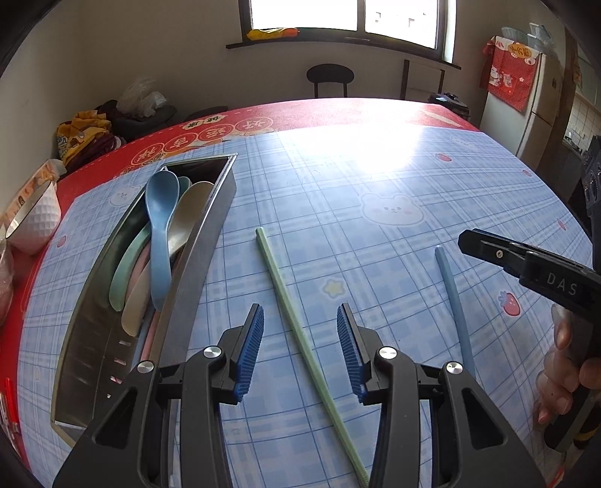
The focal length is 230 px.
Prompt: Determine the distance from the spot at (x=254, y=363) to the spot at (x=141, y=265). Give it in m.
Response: 0.131 m

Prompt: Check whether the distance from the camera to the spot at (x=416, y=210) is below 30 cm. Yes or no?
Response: Yes

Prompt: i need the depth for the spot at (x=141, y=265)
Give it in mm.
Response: 154 mm

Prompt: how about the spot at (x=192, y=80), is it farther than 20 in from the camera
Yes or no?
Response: Yes

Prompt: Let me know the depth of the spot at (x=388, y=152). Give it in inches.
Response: 11.5 in

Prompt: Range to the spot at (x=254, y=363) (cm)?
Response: 8.9 cm

